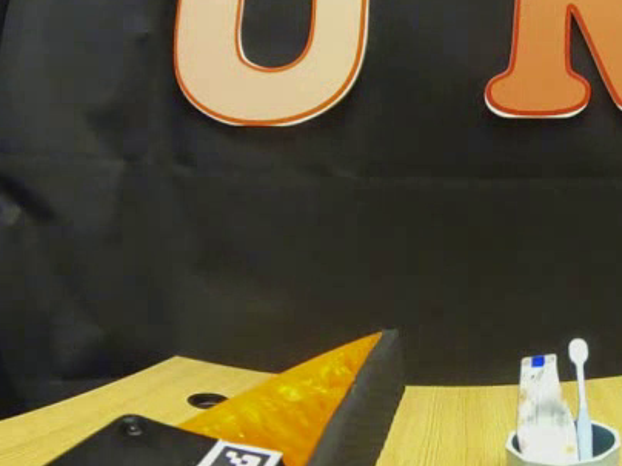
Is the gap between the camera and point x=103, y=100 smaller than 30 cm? No
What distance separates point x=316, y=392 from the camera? 11.8 cm
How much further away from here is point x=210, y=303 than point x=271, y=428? 61.4 cm
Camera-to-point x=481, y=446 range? 50.9 cm
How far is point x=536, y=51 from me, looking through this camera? 46.9 cm
